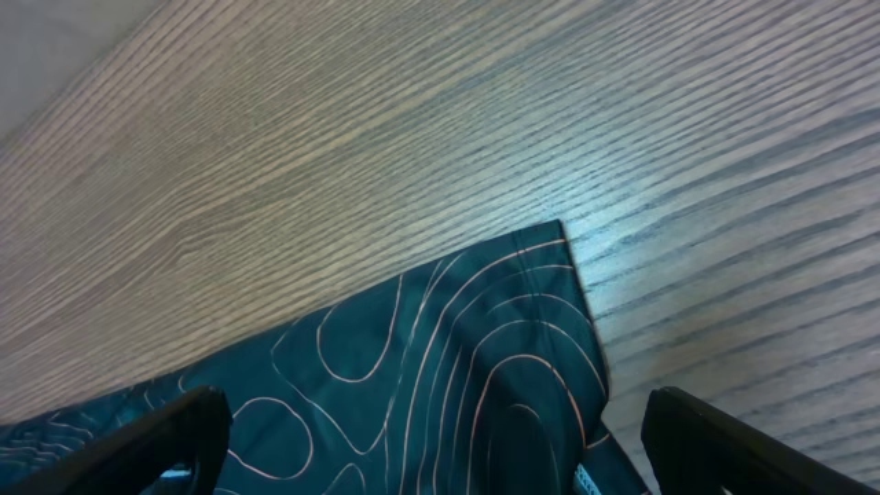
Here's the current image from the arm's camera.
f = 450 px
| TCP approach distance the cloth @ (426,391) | 3.3 in |
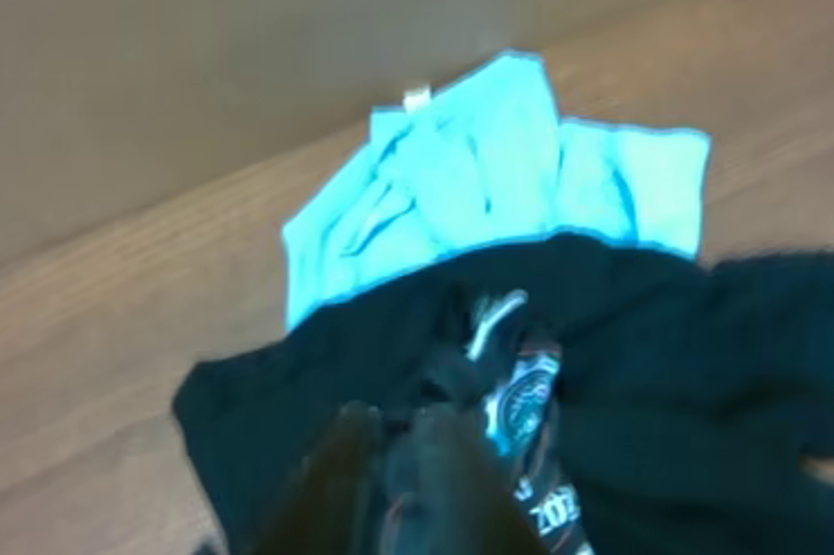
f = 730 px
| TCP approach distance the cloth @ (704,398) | 9.4 in |
